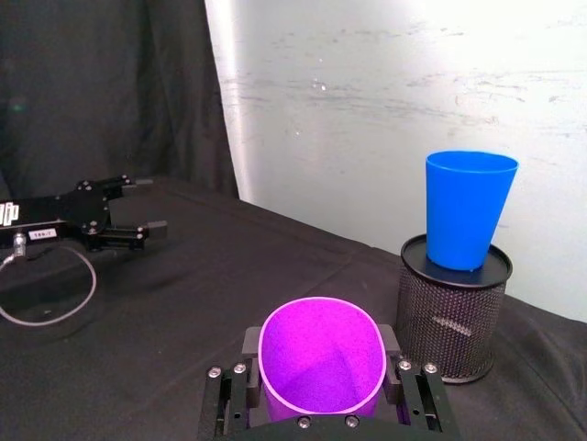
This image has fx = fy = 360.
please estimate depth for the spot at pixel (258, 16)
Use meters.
It's 0.886m away.
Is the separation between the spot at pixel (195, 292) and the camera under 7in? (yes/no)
no
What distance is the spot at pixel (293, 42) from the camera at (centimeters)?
84.1cm from the camera.
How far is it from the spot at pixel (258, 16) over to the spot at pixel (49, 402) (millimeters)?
Looks like 889mm.
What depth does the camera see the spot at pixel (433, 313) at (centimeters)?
Close to 27.2cm.
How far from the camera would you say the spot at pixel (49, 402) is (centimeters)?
I'd estimate 29.1cm.
